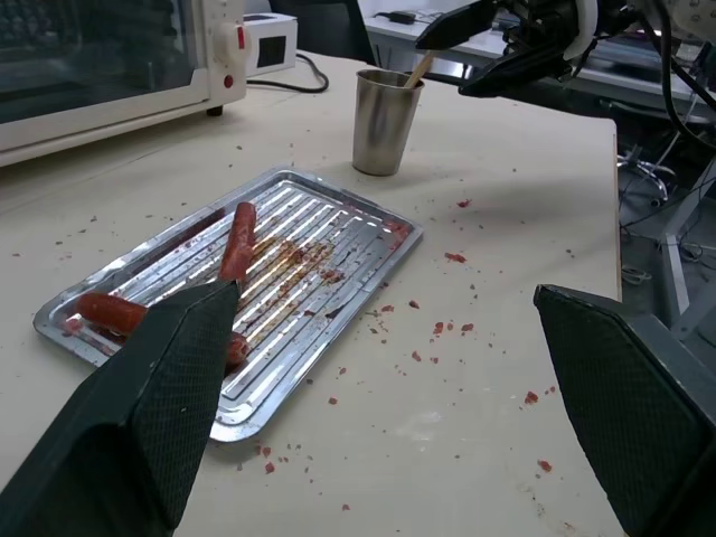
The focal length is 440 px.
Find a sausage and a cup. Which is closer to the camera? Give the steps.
Sausage: pixel (239, 245), depth ≈ 28.4 cm
Cup: pixel (386, 105), depth ≈ 38.3 cm
Compare the depths: 28.4 < 38.3
Closer: sausage
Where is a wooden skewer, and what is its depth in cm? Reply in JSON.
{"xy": [426, 62], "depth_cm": 36.0}
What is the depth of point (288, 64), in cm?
68.9
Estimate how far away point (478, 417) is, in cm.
21.6
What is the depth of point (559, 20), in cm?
31.0
